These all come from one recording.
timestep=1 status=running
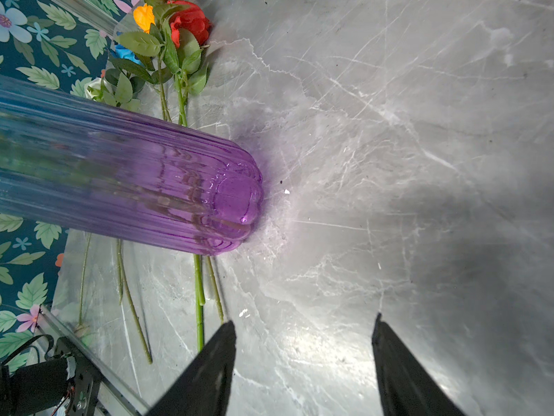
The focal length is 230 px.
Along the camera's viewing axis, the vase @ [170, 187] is 181mm out.
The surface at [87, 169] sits 159mm from the camera.
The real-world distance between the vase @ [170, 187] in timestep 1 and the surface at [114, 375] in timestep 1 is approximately 331mm.
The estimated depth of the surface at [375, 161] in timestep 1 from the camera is 166mm.
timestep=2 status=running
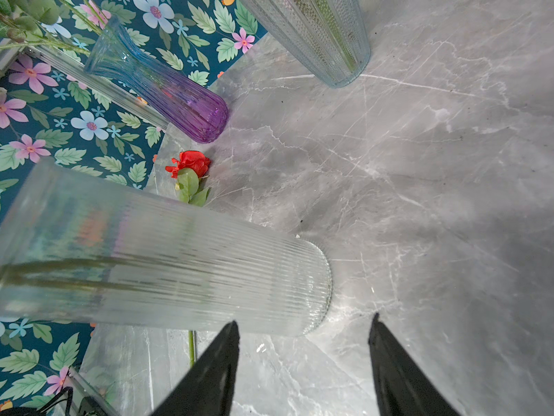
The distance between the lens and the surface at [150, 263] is 131mm.
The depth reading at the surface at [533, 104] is 143mm.
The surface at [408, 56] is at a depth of 232mm.
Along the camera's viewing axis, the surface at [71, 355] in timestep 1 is 440mm out.
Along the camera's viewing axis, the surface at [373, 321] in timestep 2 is 177mm out.
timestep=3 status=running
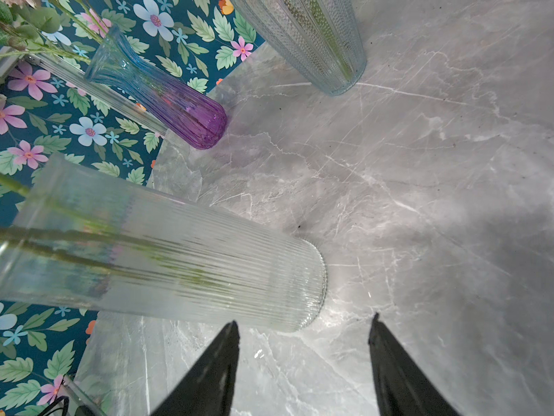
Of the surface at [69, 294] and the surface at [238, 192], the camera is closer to the surface at [69, 294].
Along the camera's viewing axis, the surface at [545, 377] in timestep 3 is 109mm out.
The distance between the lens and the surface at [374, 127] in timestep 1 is 170mm.
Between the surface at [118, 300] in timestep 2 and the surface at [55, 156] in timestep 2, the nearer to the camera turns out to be the surface at [118, 300] in timestep 2.
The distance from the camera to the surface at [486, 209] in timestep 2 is 146mm.
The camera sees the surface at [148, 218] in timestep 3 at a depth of 138mm.
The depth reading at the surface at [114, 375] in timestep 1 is 361mm.
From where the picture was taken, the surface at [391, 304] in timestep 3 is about 173mm away.
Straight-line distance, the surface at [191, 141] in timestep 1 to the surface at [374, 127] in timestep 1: 141mm.
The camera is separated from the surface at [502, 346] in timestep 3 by 124mm.
